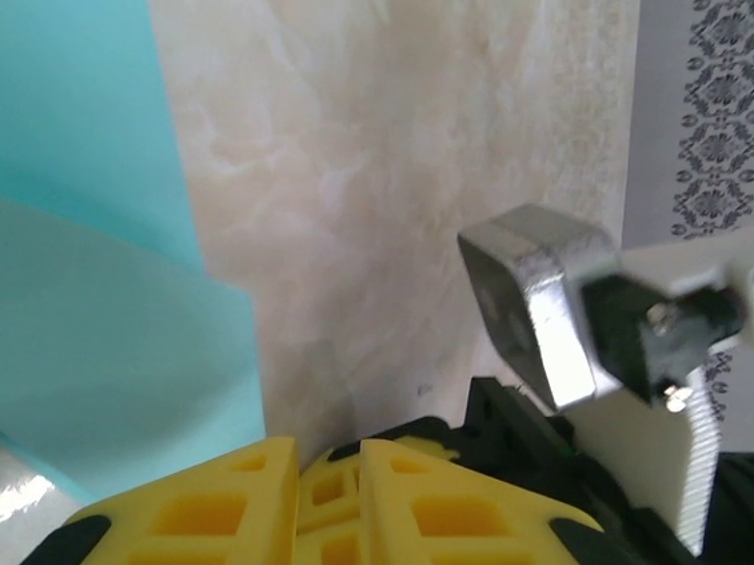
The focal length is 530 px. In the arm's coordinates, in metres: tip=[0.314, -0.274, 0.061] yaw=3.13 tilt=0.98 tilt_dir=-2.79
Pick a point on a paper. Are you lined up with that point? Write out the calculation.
Paper: pixel (36, 100)
Where the gripper would land if it went straight down: (167, 402)
Error right in the picture ≈ -0.024 m
Error up in the picture ≈ 0.063 m
Picture right, in the arm's axes = (cos(yaw), sin(yaw)) = (cos(3.13), sin(3.13)) = (-1.000, 0.012)
Picture up, in the arm's axes = (-sin(yaw), cos(yaw)) = (-0.012, -1.000)
Move = error right × picture right + error up × picture up = -0.024 × (-1.000, 0.012) + 0.063 × (-0.012, -1.000) = (0.023, -0.063) m
New position = tip + move = (0.314, -0.274) + (0.023, -0.063) = (0.337, -0.337) m
Length of the move = √(0.023² + (-0.063)²) = 0.067 m
Lined up (within 0.02 m)? 0.067 ≥ 0.02, so no
